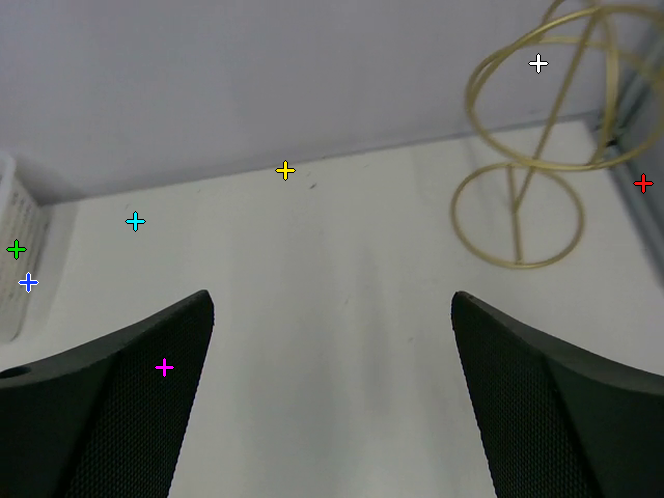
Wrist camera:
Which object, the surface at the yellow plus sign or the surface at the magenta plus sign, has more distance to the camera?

surface at the yellow plus sign

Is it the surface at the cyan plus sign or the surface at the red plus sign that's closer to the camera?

surface at the red plus sign

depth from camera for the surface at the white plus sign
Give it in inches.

18

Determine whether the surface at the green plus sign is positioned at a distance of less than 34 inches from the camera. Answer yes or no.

yes

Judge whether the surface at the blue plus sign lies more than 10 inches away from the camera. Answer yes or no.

yes

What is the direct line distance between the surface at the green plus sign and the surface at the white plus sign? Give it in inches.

27

